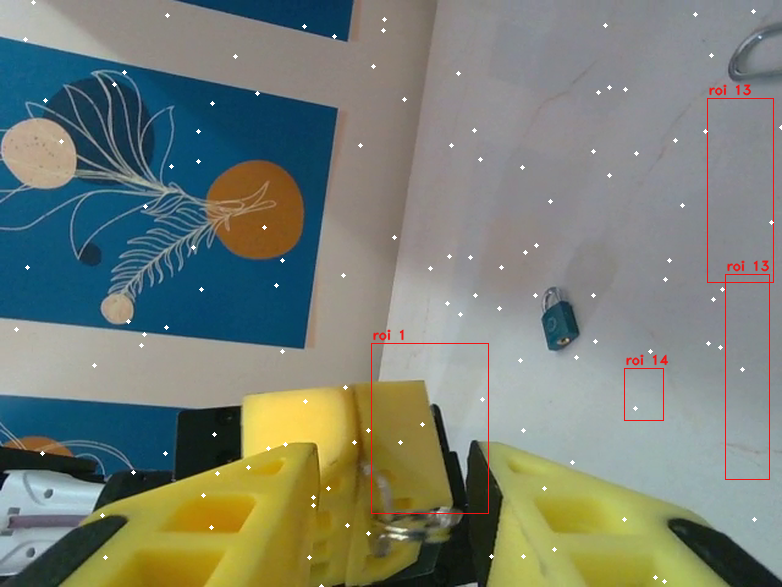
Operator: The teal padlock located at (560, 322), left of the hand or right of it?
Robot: right
